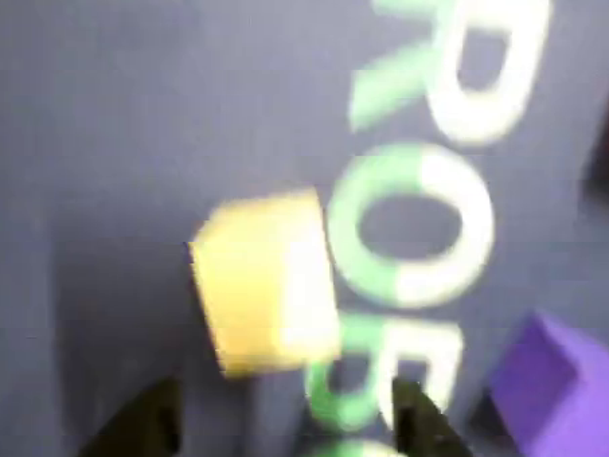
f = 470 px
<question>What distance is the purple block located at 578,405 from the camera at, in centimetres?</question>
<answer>Roughly 10.7 cm.</answer>
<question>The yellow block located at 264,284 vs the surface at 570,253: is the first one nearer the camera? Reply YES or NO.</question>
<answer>YES</answer>
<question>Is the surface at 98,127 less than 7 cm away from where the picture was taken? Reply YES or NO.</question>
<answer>NO</answer>
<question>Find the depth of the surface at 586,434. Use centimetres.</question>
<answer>That's 11.0 cm.</answer>
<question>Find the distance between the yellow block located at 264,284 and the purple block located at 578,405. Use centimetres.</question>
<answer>Roughly 7.8 cm in a straight line.</answer>
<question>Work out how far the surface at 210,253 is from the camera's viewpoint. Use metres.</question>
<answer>That's 0.090 m.</answer>
